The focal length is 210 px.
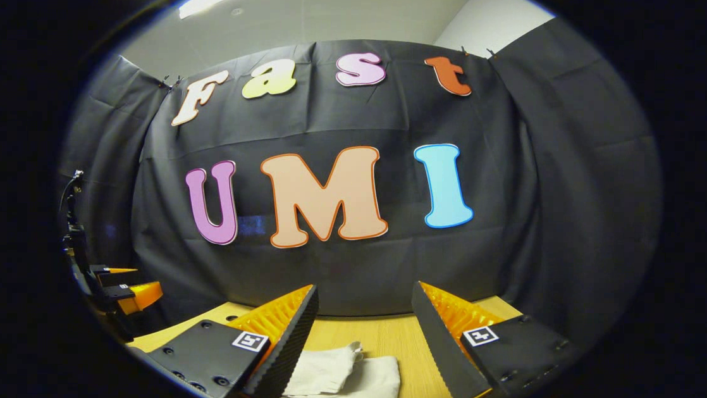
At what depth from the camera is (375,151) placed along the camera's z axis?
61.5 centimetres

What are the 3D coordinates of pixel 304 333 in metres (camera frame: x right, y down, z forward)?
(-0.031, 0.093, 0.096)

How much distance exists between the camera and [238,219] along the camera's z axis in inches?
24.48

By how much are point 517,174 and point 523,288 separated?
20.03 inches

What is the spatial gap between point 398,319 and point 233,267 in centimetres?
64.0

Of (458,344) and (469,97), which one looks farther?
(469,97)

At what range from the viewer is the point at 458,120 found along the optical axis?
2.009ft

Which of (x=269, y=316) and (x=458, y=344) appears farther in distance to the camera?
(x=269, y=316)

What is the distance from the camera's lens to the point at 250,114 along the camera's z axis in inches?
25.49

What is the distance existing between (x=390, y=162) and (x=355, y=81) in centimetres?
38.7

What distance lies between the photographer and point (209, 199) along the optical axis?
25.24 inches

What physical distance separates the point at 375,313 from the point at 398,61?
3.583ft

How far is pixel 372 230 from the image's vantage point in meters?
0.600

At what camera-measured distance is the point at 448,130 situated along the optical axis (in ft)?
2.018

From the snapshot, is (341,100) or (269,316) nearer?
(269,316)

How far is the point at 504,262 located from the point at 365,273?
0.492 meters

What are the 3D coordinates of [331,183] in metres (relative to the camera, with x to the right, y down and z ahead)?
(-0.069, -0.055, 0.613)

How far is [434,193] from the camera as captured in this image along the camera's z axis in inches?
23.50

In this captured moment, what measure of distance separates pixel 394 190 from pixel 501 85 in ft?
2.471

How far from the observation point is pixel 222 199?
0.624m

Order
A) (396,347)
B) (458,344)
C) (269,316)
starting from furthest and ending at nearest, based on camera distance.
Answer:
(396,347), (269,316), (458,344)

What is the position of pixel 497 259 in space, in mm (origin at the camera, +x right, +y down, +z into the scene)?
(486, 231, 533)

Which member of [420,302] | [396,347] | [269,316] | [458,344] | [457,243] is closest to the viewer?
[458,344]
